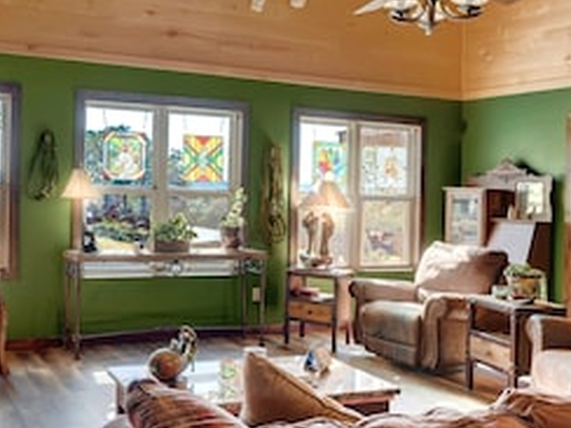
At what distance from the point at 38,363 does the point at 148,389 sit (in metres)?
3.68

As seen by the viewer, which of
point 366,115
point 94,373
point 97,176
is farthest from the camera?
point 366,115

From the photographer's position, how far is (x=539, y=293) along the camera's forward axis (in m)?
5.29

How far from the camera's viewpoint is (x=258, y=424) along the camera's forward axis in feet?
6.10

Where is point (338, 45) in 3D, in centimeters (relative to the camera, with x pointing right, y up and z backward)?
(46, 163, -736)

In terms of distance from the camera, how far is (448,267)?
235 inches

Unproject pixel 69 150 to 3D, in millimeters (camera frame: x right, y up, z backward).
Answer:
(-1847, 537, -5941)

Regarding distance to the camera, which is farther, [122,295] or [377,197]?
[377,197]

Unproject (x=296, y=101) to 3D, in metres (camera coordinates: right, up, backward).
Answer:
(0.05, 1.07, -7.11)

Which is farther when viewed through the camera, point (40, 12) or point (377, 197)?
point (377, 197)

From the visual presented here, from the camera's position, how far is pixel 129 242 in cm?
640

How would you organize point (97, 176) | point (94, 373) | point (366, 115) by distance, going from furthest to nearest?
point (366, 115) → point (97, 176) → point (94, 373)

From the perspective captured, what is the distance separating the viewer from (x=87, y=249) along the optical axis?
235 inches

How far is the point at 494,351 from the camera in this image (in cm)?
522

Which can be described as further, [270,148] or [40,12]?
[270,148]

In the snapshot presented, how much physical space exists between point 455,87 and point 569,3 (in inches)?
56.7

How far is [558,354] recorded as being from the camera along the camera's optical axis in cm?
440

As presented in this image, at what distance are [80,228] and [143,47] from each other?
5.50ft

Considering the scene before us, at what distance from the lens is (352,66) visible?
24.4 feet

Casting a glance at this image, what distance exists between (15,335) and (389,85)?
4427 mm

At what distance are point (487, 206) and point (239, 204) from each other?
2.57 m

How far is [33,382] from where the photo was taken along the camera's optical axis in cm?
470

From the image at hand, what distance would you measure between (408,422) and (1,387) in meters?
3.68
